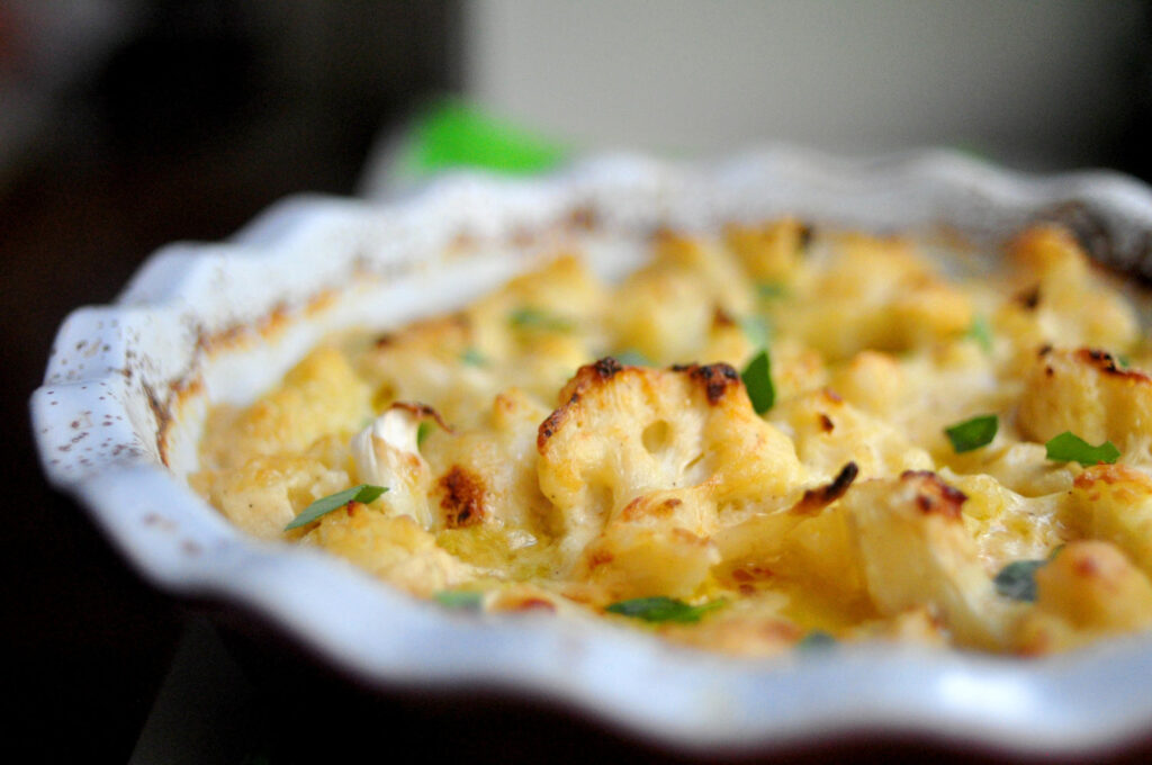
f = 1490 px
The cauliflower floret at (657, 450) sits 9.8 in from the camera.
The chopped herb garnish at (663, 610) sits 8.7 in from the camera.
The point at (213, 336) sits 11.5 in from the camera.
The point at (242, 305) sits 11.9 in from the camera.
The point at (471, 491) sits 9.8 in from the camera.
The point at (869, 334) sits 12.5 in from the camera.
